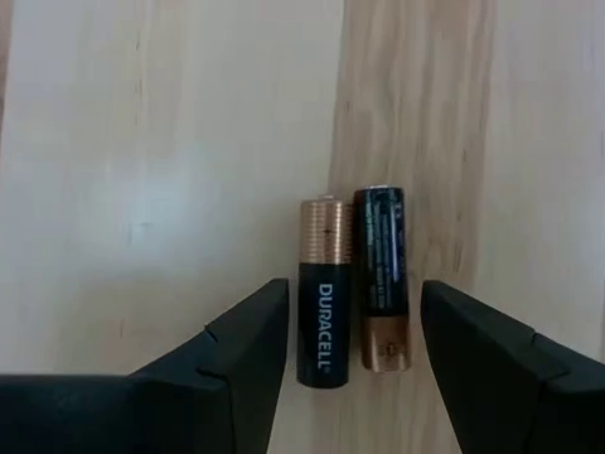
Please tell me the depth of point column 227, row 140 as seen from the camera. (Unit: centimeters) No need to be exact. approx. 11 centimeters
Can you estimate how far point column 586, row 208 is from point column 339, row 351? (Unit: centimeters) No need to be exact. approx. 9 centimeters
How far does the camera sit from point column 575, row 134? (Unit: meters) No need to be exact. approx. 0.12 meters
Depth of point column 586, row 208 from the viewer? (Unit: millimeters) approx. 119 millimeters
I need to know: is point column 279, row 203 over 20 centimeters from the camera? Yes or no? no
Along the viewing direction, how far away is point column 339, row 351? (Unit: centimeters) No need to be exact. approx. 10 centimeters
